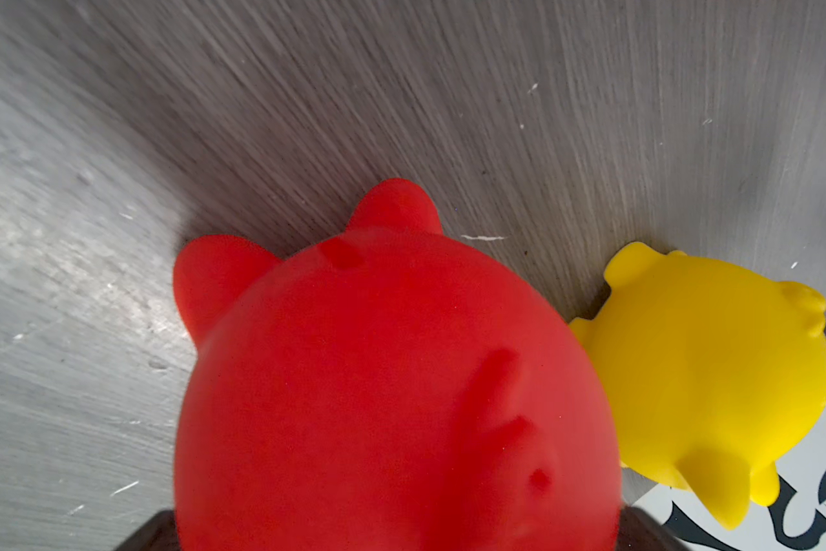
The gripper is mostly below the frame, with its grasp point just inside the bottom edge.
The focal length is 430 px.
Q: Please say distance from gripper finger tip until the yellow piggy bank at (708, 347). (Unit: cm) Leave out the unit.
A: 16.9
